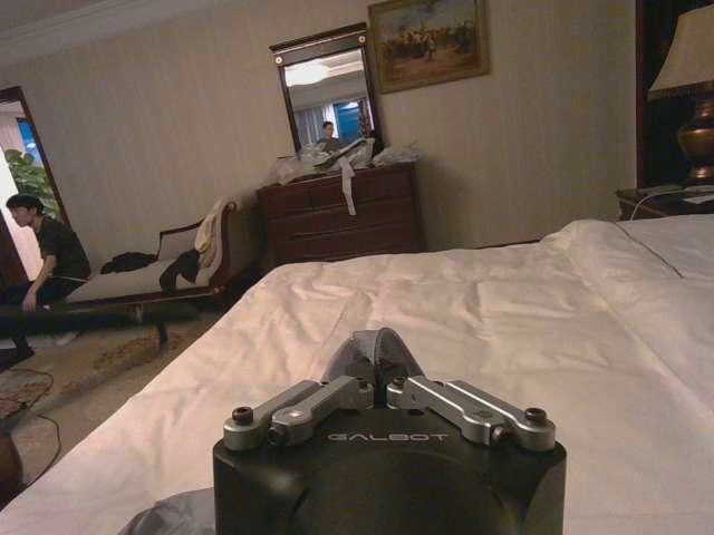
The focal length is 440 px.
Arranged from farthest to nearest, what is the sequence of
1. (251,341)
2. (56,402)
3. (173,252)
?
(173,252)
(56,402)
(251,341)

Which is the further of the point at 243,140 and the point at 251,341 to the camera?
the point at 243,140

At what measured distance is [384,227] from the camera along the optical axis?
10.406ft

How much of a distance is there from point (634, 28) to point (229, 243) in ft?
10.46

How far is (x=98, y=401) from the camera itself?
2.37m

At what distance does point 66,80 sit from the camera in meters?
3.79

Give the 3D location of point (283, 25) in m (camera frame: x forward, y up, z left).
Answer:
(3.356, 1.907, 0.527)

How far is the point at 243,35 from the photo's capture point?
3.43 m

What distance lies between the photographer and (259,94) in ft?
11.63

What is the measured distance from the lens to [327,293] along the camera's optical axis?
4.631ft

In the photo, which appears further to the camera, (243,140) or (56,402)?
(243,140)

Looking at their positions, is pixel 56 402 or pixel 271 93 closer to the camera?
pixel 56 402

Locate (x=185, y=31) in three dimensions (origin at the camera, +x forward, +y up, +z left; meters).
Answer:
(3.497, 1.936, 1.343)

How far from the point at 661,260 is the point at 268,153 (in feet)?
10.39

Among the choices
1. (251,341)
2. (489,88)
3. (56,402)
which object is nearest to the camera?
(251,341)

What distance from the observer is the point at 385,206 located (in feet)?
10.24

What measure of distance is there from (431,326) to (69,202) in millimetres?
4330

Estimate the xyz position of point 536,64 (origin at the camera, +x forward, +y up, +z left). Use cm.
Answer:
(313.5, 150.0, -133.2)

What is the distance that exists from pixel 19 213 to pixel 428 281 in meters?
3.57

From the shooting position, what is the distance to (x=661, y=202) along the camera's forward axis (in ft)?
6.01

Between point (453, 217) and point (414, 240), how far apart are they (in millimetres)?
596

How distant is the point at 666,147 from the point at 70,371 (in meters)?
4.26

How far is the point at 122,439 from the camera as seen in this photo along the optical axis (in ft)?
2.57
